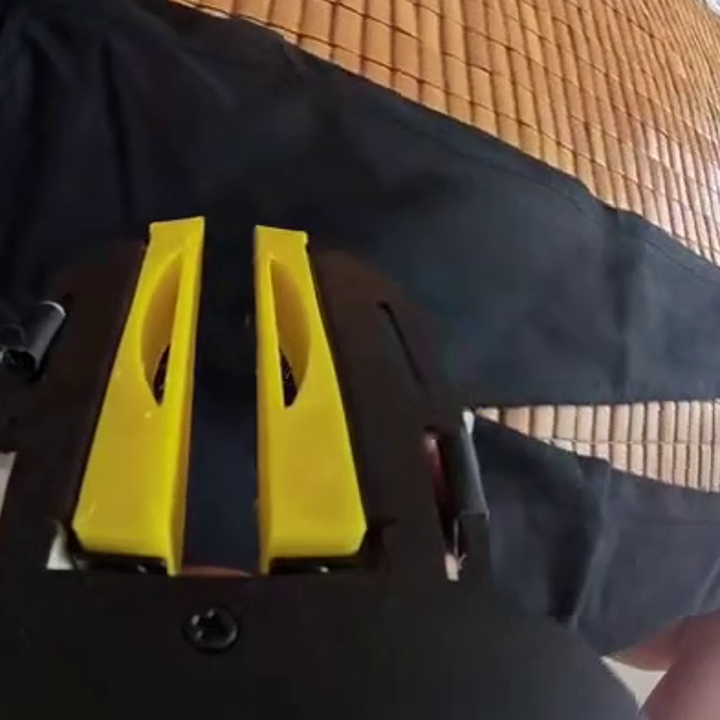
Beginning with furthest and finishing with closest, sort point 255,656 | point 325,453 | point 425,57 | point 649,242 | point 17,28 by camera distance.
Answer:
point 649,242
point 425,57
point 17,28
point 325,453
point 255,656

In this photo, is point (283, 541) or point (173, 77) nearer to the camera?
point (283, 541)

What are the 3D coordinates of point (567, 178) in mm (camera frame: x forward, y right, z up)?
(424, 187, 146)

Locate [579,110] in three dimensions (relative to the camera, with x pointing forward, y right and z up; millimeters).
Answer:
(467, 235, 232)

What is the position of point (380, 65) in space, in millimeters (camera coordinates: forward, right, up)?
(352, 24, 220)

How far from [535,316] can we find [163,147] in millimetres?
285

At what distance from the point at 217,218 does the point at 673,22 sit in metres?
0.81

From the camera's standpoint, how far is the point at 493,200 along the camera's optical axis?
368mm

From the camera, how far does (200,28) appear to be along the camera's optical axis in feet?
0.87

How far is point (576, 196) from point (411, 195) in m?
0.18

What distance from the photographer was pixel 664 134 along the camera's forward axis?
1.778 feet

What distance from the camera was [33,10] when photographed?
0.696ft

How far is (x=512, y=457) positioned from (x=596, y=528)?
115 millimetres

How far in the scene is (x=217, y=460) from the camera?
0.879ft

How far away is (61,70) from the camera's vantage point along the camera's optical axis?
0.726 ft

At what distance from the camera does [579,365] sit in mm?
404

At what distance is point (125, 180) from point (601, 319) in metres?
0.38

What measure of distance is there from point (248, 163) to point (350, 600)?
0.869ft

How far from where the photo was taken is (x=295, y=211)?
29.1 cm

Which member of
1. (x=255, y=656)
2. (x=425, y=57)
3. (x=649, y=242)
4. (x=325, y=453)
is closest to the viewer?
(x=255, y=656)

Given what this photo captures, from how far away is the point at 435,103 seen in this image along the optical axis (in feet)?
1.22

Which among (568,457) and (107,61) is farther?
(568,457)

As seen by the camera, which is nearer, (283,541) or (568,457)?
(283,541)
